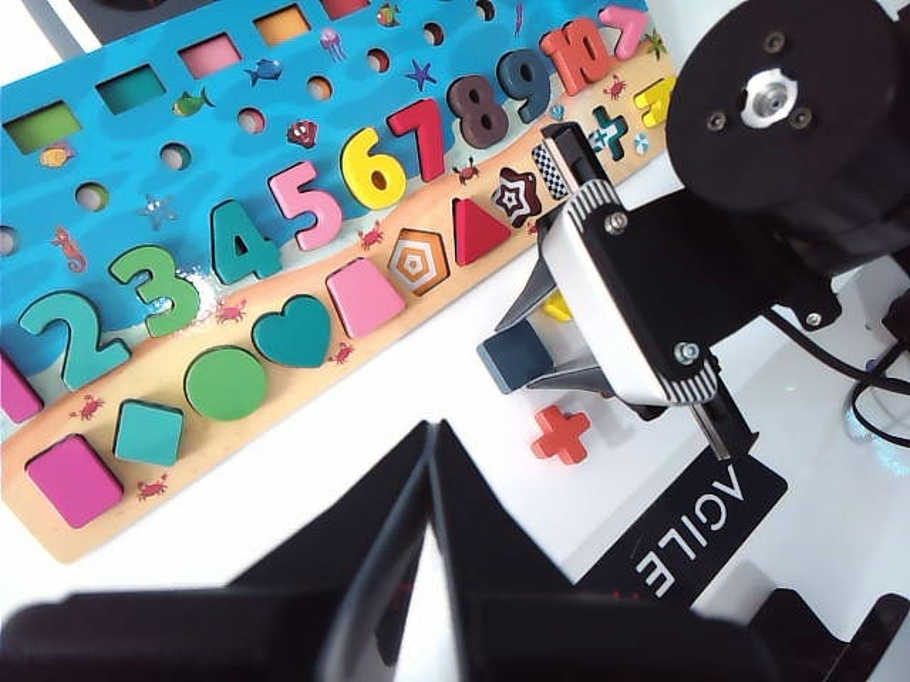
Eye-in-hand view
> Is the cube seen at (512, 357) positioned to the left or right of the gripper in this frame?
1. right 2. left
1
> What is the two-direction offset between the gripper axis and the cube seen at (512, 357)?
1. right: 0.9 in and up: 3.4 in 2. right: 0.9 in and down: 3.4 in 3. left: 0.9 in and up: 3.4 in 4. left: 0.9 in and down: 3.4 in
2
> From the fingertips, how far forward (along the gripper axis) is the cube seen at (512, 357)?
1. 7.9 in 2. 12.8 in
1
